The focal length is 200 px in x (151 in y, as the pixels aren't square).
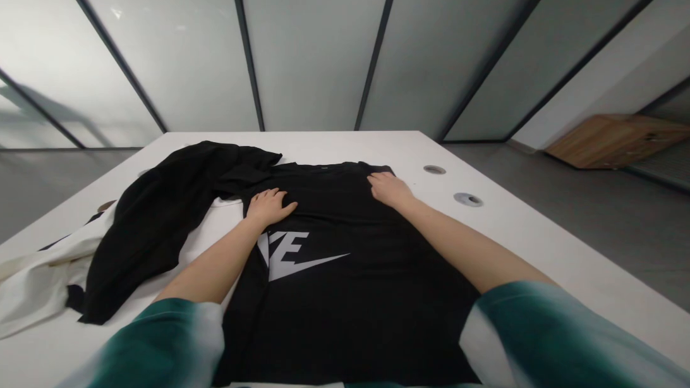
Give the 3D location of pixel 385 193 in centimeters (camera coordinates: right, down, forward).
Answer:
(8.8, -0.4, 48.3)

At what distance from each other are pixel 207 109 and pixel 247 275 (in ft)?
6.840

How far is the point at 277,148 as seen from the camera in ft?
2.269

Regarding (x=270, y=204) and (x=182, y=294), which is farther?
(x=270, y=204)

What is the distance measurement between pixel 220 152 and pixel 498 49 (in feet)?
7.661

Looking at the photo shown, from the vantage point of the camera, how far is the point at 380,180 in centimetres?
51.0

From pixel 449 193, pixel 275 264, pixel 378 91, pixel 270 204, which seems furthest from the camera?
pixel 378 91

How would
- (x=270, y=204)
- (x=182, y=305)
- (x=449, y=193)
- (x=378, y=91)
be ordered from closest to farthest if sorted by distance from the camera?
(x=182, y=305)
(x=270, y=204)
(x=449, y=193)
(x=378, y=91)

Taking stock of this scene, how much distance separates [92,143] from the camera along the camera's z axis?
1.765m

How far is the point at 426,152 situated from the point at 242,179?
27.19 inches

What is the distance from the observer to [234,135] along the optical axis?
756 mm

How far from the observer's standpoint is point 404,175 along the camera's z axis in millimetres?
671

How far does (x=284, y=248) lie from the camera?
0.393 m

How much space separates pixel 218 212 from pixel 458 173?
753 mm

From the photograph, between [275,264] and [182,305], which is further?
[275,264]

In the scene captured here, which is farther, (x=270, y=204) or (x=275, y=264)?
(x=270, y=204)

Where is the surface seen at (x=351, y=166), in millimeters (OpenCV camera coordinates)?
(15, -123, 663)

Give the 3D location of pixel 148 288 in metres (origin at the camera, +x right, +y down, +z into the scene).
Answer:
(-0.325, 0.211, 0.281)

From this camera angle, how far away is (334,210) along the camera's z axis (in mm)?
488

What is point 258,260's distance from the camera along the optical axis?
352 mm

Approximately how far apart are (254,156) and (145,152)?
0.429 m

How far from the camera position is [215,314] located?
24.3cm

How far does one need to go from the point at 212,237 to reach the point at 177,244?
64mm
